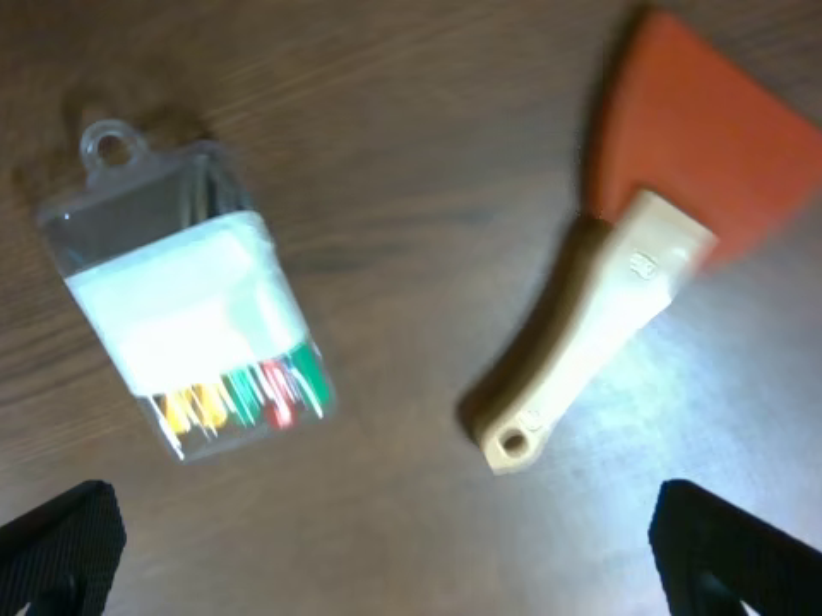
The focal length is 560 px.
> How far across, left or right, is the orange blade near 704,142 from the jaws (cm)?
Compared with the fingertips, the orange blade near 704,142 sits off to the side by 12.1 centimetres right.
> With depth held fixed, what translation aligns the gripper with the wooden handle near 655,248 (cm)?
Aligning the claw with the wooden handle near 655,248 in the tool frame takes 10.4 centimetres right and 0.4 centimetres up.
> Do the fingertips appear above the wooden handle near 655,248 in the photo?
No.
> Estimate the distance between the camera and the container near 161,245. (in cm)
The z-distance from the camera to the container near 161,245 is 18.5 centimetres.
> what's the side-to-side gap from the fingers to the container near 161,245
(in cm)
Relative to the jaws, the side-to-side position of the container near 161,245 is 7.3 centimetres left.
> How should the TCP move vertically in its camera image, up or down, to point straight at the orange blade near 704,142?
From the wrist cam's viewpoint, getting the tool on the orange blade near 704,142 means going up.
